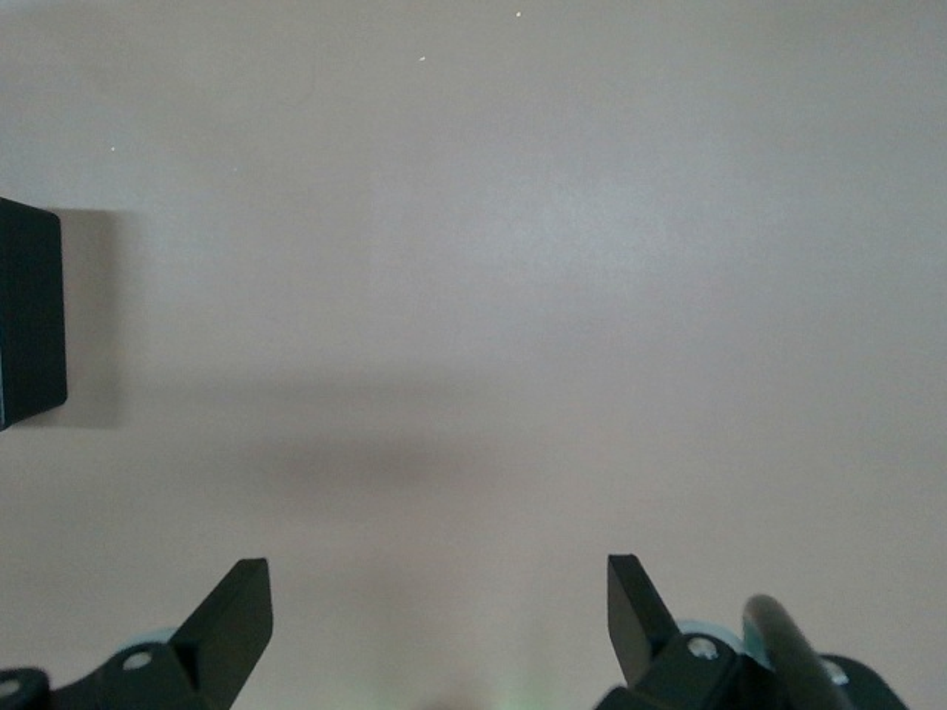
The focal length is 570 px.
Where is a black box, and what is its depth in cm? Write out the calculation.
Pixel: (31, 240)
Edges: (33, 207), (33, 414)
Size in pixels = 414 − 207 = 207 px
Physical size ≈ 22.1 cm
Distance = focal length × physical size ÷ size in pixels = 570 × 22.1 ÷ 207 = 60.9 cm
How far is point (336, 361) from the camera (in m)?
0.668
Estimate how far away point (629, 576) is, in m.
0.134
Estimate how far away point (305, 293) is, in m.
0.659
